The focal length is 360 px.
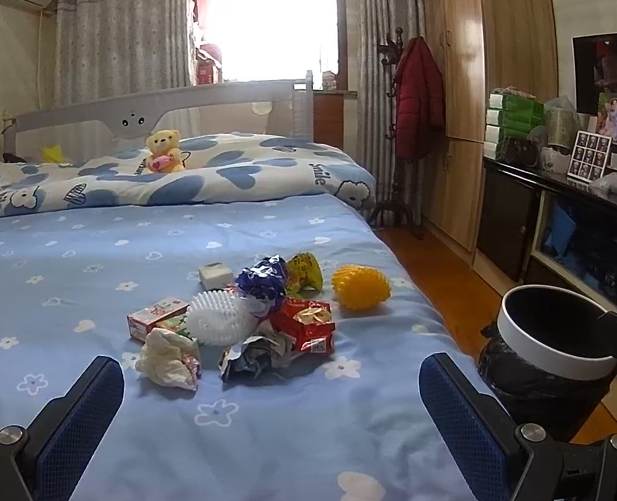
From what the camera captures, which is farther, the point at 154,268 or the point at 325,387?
the point at 154,268

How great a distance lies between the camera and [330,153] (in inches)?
53.32

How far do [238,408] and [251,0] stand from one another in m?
2.43

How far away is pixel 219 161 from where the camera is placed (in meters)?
1.30

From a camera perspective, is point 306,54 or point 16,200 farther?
point 306,54

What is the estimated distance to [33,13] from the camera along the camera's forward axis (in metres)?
1.32

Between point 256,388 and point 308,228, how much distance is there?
0.55 m

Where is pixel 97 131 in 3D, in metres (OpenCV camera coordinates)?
(-0.927, -0.545, 1.421)

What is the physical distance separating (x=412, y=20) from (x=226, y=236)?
1.86 metres

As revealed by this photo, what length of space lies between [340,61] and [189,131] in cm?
108.6

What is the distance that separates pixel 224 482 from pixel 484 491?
0.24 m

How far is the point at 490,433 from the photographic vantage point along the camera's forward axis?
75 millimetres

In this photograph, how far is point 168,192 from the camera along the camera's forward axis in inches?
42.93

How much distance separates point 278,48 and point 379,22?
65.8 centimetres

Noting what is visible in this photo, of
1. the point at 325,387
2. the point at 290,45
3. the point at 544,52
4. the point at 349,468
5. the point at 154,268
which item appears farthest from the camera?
the point at 290,45

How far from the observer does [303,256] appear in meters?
0.53

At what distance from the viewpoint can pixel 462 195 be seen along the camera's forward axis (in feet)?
6.06

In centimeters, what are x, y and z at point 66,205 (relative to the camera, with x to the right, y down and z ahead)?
(-80.5, -15.8, 105.8)

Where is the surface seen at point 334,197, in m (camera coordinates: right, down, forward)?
(0.079, -0.155, 1.097)

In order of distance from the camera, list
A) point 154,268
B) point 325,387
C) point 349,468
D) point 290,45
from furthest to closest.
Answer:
point 290,45
point 154,268
point 325,387
point 349,468

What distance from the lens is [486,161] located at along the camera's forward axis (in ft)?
5.22

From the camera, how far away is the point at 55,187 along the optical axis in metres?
1.11
